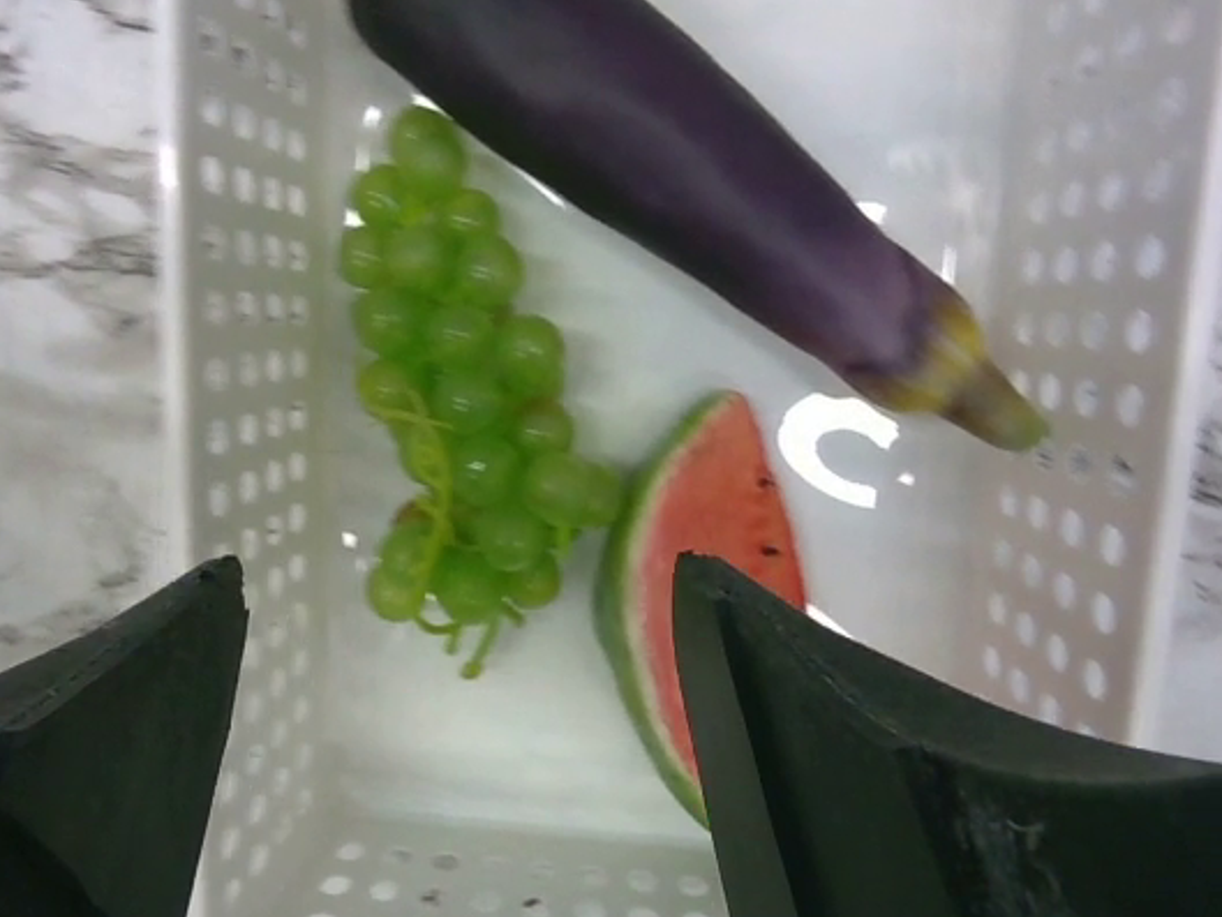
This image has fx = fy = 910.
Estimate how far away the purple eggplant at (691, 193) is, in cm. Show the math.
Actual size ≈ 4.2 cm
Edges: (649, 251), (758, 105)
Size in pixels = √((758 − 649)² + (251 − 105)²) = 182 px
Depth = focal length × actual size / size in pixels = 910 × 4.2 / 182 = 21.0 cm
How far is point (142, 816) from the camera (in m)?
0.103
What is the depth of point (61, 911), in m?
0.085
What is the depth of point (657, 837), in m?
0.286
